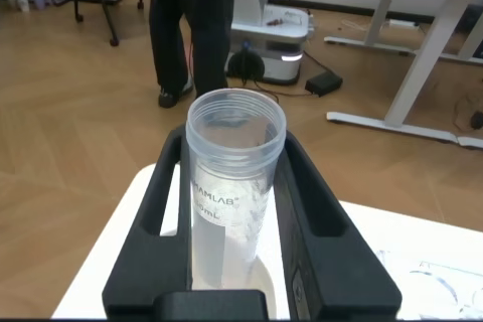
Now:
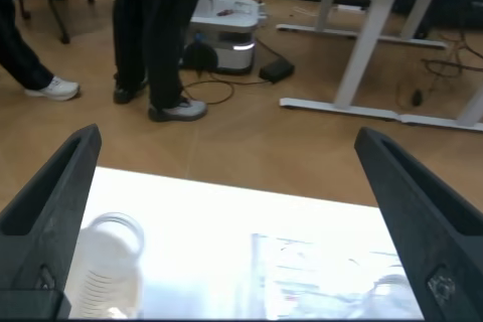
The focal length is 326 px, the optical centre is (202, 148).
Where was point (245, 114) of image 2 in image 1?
[289, 125]
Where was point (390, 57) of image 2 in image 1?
[446, 76]
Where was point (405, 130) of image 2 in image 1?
[462, 153]
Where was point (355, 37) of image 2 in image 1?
[410, 53]
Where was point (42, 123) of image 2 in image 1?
[89, 121]
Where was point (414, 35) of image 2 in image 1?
[474, 54]
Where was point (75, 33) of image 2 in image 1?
[124, 37]
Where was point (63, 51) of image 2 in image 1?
[112, 53]
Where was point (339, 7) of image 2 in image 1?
[391, 22]
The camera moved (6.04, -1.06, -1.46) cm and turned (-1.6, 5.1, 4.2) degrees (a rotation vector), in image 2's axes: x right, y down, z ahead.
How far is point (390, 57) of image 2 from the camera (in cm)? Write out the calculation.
Same point in image 1: (446, 76)
Lens distortion: small
Corrected for the turn = (446, 76) rotated by (1.6, -5.1, -4.2) degrees = (399, 55)
Disparity in x = 399 − 390 = 9 px, too small to triangulate
Estimated depth ≈ 210.7 cm
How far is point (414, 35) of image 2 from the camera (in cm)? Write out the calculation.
Same point in image 1: (474, 54)
Lens distortion: small
Corrected for the turn = (474, 54) rotated by (1.6, -5.1, -4.2) degrees = (423, 33)
Disparity in x = 423 − 414 = 9 px, too small to triangulate
Estimated depth ≈ 236.5 cm
